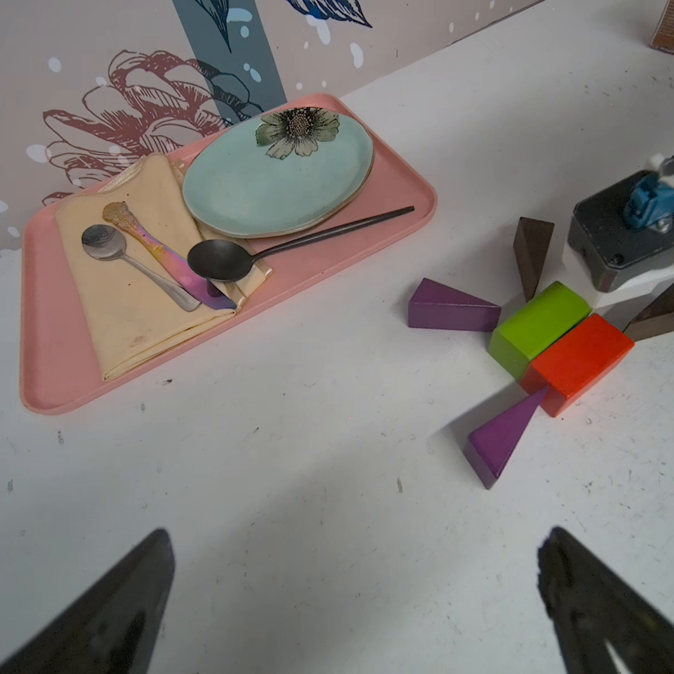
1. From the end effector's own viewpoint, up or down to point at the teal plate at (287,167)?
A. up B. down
A
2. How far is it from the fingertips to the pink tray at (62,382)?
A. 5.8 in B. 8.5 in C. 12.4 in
C
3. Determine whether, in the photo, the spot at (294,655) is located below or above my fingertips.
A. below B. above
A
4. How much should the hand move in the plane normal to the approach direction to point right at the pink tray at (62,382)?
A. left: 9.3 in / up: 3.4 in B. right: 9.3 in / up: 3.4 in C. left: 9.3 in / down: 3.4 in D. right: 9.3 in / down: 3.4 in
C
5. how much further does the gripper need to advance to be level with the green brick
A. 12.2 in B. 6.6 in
B
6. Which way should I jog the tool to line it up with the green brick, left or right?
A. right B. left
A
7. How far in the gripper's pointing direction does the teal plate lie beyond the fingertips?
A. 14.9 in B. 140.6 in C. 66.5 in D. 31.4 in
A
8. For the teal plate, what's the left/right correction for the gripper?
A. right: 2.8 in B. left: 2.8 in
B
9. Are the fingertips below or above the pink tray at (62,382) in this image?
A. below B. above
A
